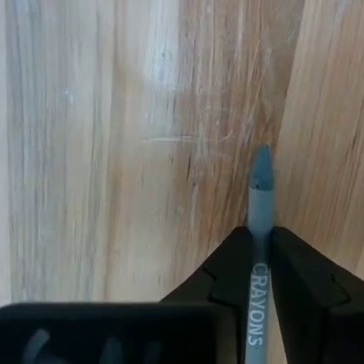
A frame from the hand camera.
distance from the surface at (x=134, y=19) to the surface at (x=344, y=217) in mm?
87 millimetres
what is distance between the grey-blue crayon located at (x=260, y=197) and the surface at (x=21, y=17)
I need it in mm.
88 millimetres
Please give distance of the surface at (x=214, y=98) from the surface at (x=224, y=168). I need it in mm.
21 millimetres
